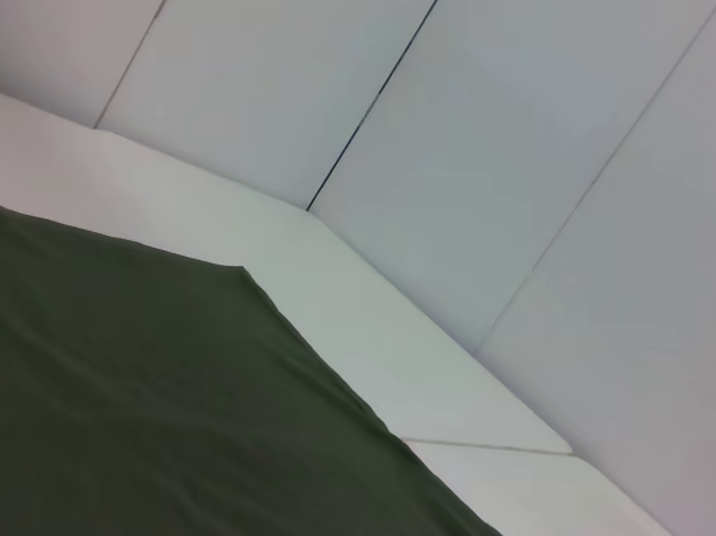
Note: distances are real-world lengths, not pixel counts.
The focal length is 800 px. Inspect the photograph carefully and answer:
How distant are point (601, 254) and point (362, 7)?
1.600 ft

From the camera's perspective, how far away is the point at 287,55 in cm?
111.3

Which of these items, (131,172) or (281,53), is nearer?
(131,172)

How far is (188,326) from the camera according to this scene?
611 millimetres

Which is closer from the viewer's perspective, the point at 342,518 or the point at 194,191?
the point at 342,518

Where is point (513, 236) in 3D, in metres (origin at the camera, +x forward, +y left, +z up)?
(1.079, -0.210, 0.043)

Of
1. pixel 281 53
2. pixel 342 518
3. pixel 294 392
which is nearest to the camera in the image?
pixel 342 518

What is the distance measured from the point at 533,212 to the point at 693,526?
422 millimetres

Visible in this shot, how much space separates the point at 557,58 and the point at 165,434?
2.702ft

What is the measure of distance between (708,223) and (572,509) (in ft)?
1.259

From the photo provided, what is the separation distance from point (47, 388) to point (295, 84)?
78.6cm

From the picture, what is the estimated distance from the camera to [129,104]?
100.3 cm

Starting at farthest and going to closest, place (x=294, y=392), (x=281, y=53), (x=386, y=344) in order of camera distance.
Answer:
(x=281, y=53)
(x=386, y=344)
(x=294, y=392)

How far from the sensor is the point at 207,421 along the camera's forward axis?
1.656 ft

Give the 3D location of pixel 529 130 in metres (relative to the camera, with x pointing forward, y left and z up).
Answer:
(1.094, -0.234, 0.189)

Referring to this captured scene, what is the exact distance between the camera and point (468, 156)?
1.141m

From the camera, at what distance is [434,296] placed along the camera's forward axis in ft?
3.722

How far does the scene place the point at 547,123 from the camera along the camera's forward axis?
1.080 metres

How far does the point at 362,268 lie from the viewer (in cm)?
115.0

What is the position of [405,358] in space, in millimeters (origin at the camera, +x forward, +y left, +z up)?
(883, -53, -100)

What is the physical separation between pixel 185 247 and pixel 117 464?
1.282 feet

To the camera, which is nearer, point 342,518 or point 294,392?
point 342,518

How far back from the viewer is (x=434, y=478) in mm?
621
